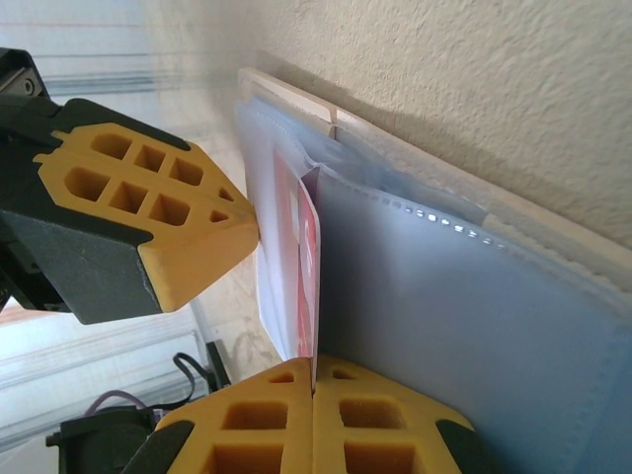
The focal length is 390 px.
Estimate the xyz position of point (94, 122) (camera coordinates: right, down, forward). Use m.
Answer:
(-0.070, -0.036, 0.124)

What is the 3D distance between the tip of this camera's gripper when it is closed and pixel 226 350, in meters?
0.291

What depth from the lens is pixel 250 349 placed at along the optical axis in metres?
0.253

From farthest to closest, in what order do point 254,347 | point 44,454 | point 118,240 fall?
point 44,454 > point 254,347 > point 118,240

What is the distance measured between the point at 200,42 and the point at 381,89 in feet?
0.529

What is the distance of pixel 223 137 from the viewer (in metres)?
0.197

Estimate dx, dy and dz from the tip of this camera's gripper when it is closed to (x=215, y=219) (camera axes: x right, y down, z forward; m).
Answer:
(-0.032, -0.039, 0.031)

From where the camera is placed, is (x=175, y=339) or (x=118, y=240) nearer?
(x=118, y=240)

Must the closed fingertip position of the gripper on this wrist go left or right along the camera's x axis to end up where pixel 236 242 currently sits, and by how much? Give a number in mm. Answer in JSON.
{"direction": "left", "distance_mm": 26}

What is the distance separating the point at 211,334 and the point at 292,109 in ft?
1.292

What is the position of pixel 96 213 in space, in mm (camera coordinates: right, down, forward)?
(-58, -6, 104)

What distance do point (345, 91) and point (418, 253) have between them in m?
0.042

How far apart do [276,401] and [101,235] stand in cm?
6.4

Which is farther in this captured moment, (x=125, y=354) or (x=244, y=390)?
(x=125, y=354)

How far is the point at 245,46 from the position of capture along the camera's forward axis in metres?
0.139

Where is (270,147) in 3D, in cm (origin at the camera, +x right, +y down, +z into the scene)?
(-1.2, -2.5, 11.2)

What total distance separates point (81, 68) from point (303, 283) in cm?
51.5

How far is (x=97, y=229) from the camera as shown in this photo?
101mm

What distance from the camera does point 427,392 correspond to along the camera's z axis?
0.071 metres

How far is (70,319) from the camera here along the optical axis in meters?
0.590

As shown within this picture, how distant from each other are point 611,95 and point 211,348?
44.6cm

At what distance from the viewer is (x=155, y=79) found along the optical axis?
1.394 feet

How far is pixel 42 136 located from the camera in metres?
0.111

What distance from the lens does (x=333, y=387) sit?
7.5 cm

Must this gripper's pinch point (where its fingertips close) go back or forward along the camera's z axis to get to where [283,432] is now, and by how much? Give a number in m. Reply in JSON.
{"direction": "back", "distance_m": 0.033}

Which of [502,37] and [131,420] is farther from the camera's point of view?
[131,420]

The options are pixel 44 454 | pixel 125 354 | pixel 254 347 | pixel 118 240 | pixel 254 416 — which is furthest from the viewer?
pixel 125 354
